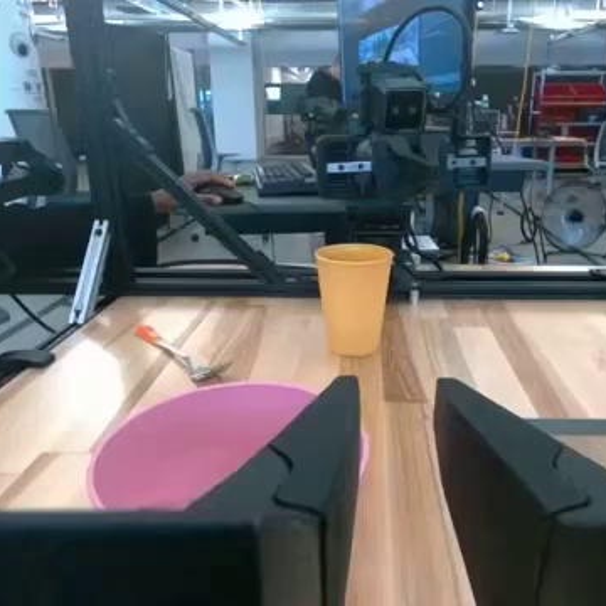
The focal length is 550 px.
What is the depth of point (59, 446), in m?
0.426
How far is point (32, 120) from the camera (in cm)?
329.2
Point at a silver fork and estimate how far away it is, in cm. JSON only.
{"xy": [201, 371], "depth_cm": 54.6}
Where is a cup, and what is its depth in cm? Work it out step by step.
Position in the image: (357, 335)
Edge pixels: (355, 244), (355, 356)
Size in pixels = 356 - 244 = 112 px
Real size ≈ 12.1 cm
Depth = focal length × real size / size in pixels = 550 × 12.1 / 112 = 59.4 cm
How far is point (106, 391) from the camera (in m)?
0.512
